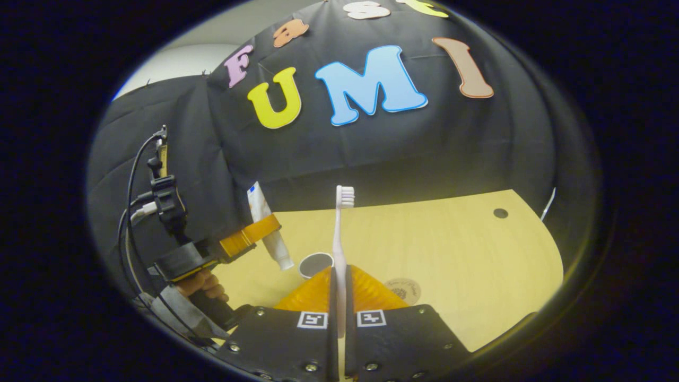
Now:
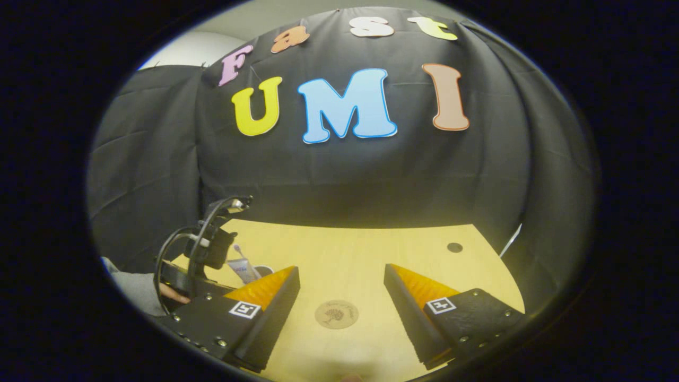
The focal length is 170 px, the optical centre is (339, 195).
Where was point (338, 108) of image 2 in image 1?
[361, 86]
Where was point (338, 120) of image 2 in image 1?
[364, 98]
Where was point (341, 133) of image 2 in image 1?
[371, 111]
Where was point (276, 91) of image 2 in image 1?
[292, 81]
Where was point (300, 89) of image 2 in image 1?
[317, 75]
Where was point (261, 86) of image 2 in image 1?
[275, 79]
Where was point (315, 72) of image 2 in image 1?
[328, 57]
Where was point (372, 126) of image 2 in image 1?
[401, 99]
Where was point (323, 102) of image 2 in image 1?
[344, 83]
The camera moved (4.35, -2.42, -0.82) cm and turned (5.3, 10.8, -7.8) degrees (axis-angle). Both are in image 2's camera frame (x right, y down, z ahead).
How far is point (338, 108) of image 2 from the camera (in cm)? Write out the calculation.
In image 1: (361, 86)
Lens distortion: too large to triangulate
Depth by eye ≈ 54.4 cm
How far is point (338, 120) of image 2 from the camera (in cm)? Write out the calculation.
In image 1: (364, 98)
Lens distortion: too large to triangulate
Depth by eye ≈ 56.1 cm
